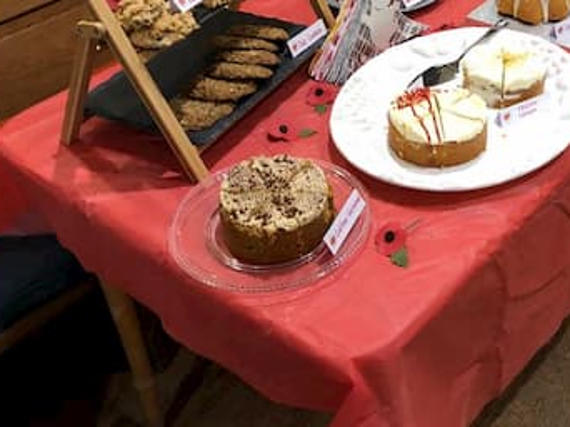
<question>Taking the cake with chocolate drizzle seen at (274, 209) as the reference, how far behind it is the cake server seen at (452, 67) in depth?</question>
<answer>32cm</answer>
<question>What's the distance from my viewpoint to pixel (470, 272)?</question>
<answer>137cm</answer>
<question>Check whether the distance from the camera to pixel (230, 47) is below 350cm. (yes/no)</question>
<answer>Yes</answer>
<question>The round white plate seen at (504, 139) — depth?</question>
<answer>153cm</answer>
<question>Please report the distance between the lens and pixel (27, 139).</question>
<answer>160cm</answer>
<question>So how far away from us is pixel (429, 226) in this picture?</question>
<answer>142cm</answer>
